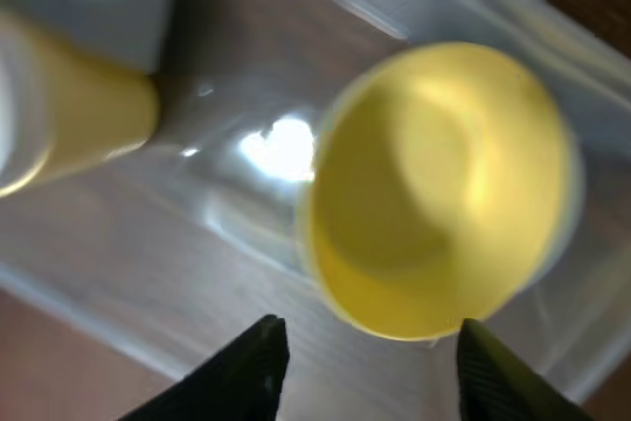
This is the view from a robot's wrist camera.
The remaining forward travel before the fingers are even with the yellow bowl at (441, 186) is 11 cm.
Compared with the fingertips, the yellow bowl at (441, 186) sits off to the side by 4 cm to the right.
